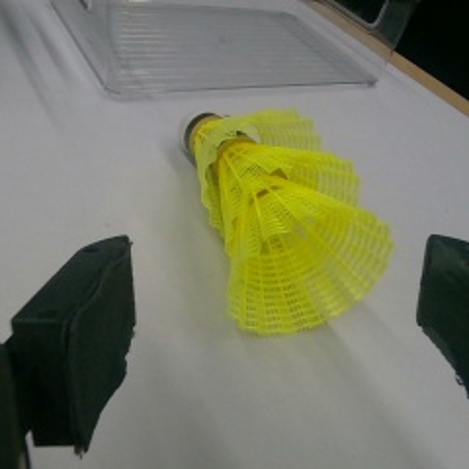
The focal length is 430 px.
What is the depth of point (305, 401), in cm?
15.8
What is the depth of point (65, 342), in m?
0.062
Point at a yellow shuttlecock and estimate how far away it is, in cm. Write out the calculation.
Position in the image: (307, 245)
Endpoints: (265, 111), (324, 322)
Size in the image = √((324 - 265)² + (322 - 111)²) = 219 px
Physical size ≈ 9.8 cm
Depth = focal length · physical size / size in the image = 430 · 9.8 / 219 = 19.2 cm
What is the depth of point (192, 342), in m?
0.163
